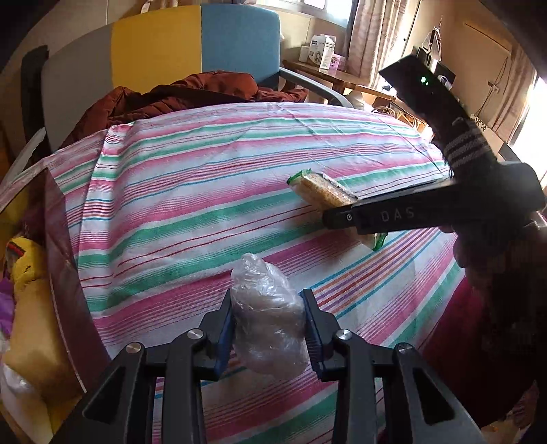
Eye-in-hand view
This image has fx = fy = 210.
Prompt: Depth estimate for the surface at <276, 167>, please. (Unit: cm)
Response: around 25.0 cm

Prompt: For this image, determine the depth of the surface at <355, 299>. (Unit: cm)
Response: around 15.9 cm

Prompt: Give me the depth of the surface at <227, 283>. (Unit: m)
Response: around 0.152 m

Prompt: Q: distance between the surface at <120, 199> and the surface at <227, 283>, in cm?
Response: around 15.8 cm

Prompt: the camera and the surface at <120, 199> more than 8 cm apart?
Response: yes

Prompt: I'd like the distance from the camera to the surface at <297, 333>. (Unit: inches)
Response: around 3.7 in

